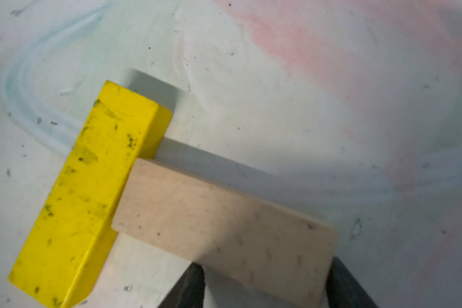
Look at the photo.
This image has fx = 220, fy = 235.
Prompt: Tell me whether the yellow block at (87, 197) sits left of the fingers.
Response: Yes.

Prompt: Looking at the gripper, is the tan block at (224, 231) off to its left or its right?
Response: I'm going with left.

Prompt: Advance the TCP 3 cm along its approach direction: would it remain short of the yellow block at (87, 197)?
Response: No.

